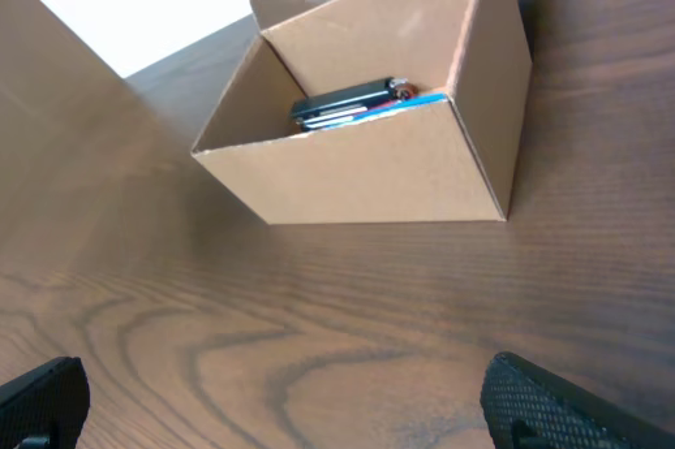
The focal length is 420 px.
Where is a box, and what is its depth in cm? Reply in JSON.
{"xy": [418, 164], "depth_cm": 22.4}
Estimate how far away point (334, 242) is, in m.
0.313
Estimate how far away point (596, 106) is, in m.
0.247
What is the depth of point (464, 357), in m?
0.215
